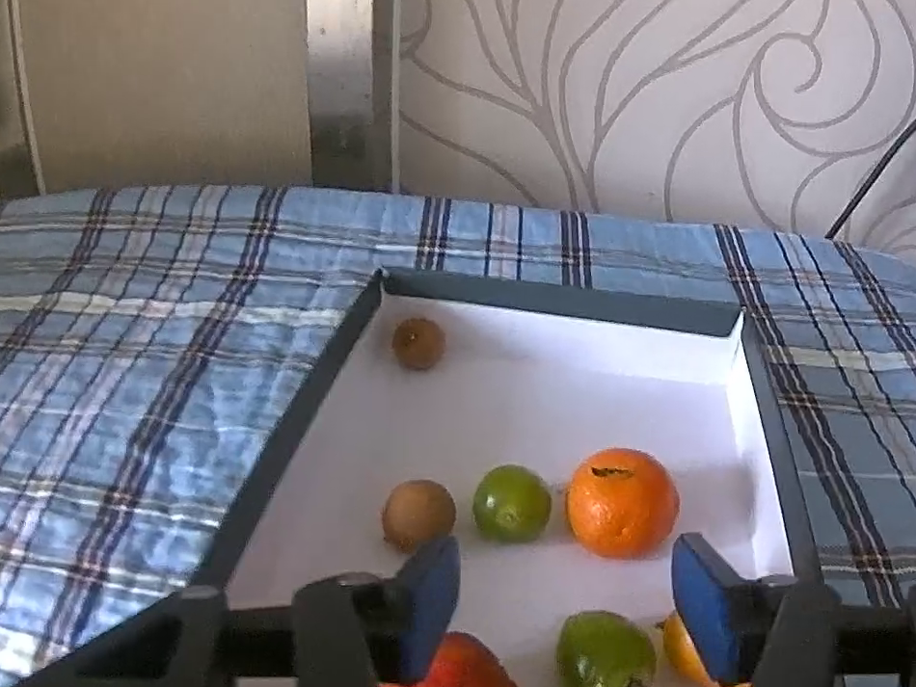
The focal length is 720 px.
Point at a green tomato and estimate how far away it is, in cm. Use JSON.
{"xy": [605, 660], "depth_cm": 18.1}
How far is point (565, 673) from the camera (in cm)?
18.6
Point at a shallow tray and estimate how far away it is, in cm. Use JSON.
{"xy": [767, 448], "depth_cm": 25.6}
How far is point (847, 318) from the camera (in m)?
0.393
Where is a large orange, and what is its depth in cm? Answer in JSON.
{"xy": [622, 503], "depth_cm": 22.7}
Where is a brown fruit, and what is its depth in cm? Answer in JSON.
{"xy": [419, 342], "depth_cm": 31.3}
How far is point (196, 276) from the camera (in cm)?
37.4
